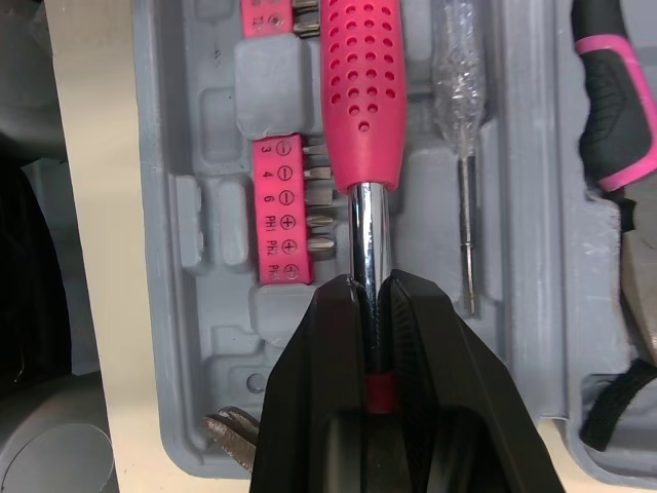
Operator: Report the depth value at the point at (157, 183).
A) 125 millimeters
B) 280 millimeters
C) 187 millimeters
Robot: A
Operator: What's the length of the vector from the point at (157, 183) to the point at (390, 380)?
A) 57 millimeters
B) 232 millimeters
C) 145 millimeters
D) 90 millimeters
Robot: D
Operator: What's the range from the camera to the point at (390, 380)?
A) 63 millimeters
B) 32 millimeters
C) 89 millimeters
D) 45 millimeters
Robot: C
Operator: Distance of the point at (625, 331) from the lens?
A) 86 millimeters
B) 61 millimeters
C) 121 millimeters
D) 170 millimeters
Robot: C
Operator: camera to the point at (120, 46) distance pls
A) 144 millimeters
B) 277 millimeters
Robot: A
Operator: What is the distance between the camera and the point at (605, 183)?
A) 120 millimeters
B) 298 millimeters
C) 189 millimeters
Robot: A
